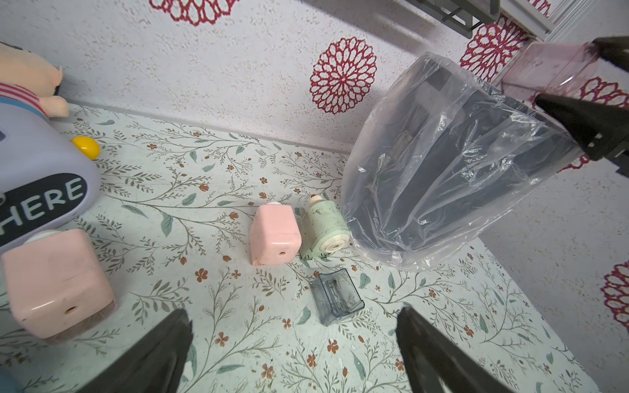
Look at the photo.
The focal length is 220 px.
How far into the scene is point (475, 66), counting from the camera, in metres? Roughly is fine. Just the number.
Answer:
0.58
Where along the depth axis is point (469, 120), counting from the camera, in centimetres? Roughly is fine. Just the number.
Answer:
25
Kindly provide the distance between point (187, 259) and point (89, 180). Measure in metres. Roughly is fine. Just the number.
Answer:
0.15
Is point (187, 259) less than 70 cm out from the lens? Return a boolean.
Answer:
True
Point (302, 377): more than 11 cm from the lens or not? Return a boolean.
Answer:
True
